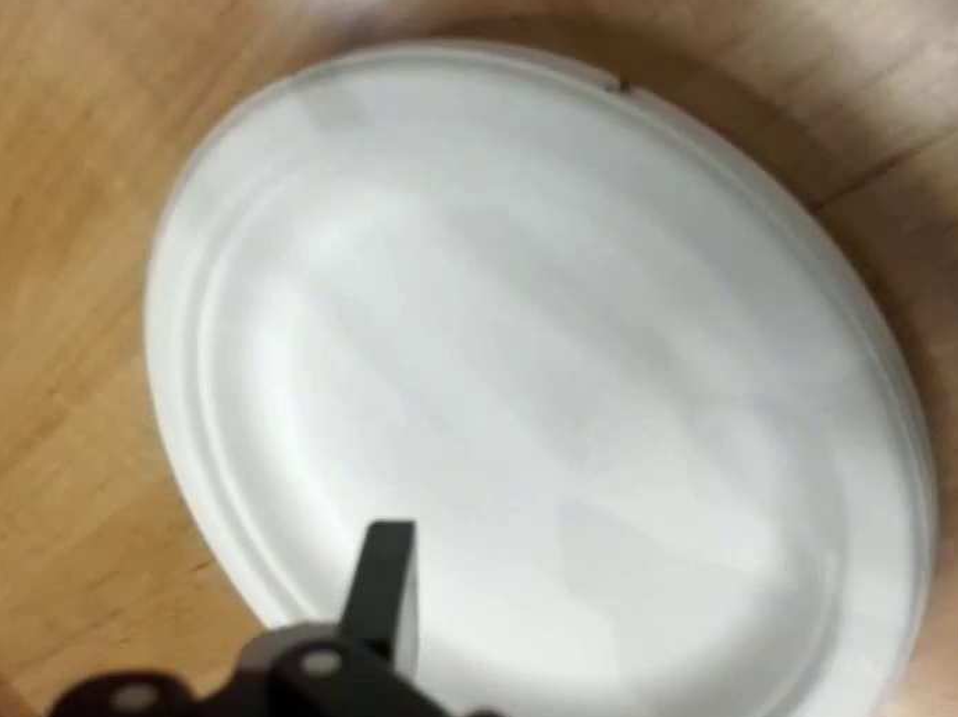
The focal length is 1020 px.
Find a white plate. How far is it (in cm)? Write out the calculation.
Position in the image: (517, 335)
Endpoints: (164, 217), (927, 584)
Apparent span = sqrt((927 - 164)^2 + (584 - 217)^2) = 847 px
True span ≈ 14.2 cm
Distance = focal length * true span / apparent span = 1020 * 14.2 / 847 = 17.1 cm
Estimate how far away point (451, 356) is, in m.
0.185
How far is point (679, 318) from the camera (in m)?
0.157
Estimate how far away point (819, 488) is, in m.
0.154
